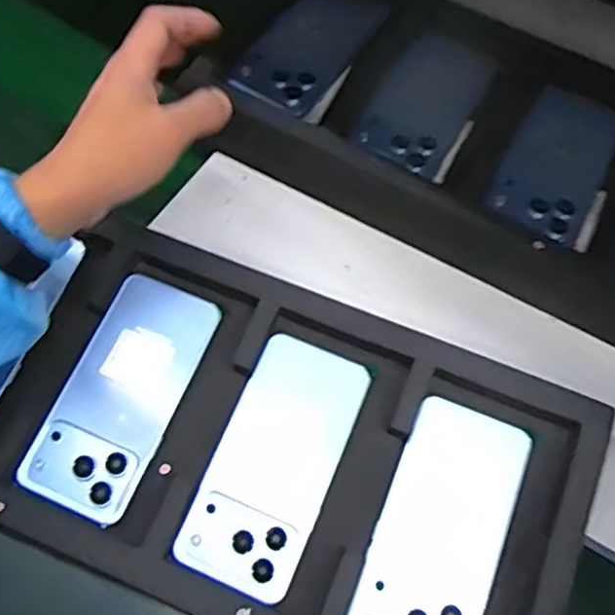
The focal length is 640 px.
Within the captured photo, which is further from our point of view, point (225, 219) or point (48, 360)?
point (225, 219)

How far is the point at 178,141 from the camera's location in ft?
1.243

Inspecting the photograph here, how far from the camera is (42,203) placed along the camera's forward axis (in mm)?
355

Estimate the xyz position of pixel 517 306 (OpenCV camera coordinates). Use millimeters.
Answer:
(165, -1, 509)

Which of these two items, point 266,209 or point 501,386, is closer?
point 501,386

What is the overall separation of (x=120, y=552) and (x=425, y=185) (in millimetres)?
318

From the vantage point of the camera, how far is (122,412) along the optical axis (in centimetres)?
42.8

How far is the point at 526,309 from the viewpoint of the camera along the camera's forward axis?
50.6 cm

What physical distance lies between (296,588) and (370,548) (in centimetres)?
5.2

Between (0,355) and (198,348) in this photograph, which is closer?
(0,355)

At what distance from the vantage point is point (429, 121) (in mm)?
524

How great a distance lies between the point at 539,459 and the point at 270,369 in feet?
0.611

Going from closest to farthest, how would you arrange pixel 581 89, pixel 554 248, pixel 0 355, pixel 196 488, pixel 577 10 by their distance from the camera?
pixel 0 355 < pixel 196 488 < pixel 554 248 < pixel 581 89 < pixel 577 10

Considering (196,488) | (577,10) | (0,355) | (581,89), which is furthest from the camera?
(577,10)

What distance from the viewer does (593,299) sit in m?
0.483

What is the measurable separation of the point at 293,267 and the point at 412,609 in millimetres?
253

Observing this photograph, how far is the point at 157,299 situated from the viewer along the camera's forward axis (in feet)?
1.490

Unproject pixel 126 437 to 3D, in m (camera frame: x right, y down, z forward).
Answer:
(-0.119, 0.086, 0.422)

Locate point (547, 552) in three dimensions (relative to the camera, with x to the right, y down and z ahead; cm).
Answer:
(14.5, 14.8, 39.2)

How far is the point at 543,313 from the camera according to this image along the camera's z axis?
0.506 meters

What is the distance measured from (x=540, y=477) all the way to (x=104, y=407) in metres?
0.290

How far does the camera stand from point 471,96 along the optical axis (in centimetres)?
53.3
